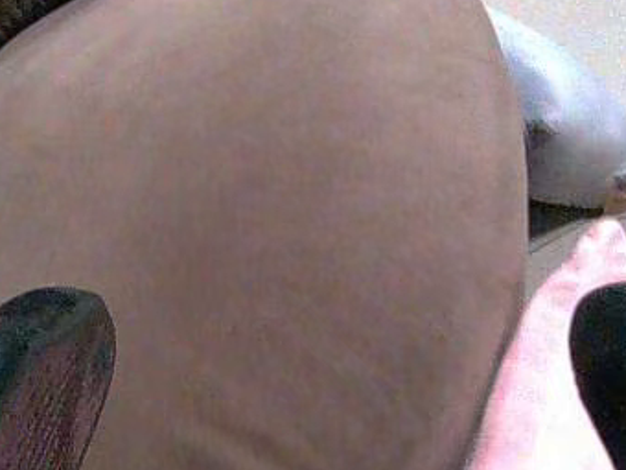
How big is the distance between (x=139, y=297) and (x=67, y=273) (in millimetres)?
67

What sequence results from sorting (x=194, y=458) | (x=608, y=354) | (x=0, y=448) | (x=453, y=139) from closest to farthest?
(x=0, y=448), (x=608, y=354), (x=194, y=458), (x=453, y=139)

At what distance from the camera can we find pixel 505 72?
1.959 feet

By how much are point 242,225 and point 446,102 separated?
0.173 meters

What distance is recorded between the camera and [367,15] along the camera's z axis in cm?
59.3

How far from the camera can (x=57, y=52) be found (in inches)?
27.43

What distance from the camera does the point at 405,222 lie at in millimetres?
470

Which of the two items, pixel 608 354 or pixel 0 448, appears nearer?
pixel 0 448

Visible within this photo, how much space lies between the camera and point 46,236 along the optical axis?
0.531 m

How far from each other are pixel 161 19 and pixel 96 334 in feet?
1.996

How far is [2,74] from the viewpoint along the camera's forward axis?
0.713 metres

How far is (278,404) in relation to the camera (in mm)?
417

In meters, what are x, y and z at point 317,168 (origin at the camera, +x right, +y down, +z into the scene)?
(0.002, -0.043, 0.495)

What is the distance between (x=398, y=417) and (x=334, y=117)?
0.693 ft

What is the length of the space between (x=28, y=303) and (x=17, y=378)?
0.022m

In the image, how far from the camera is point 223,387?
1.394 feet

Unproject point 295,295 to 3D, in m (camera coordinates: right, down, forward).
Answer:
(-0.011, 0.036, 0.446)

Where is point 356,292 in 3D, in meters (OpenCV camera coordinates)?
(0.024, 0.034, 0.445)

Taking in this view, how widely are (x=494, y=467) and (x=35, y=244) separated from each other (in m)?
0.341

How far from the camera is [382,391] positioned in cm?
42.1

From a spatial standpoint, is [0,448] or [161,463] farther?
[161,463]

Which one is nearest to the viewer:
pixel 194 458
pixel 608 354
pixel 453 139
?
pixel 608 354

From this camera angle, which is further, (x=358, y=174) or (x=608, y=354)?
(x=358, y=174)
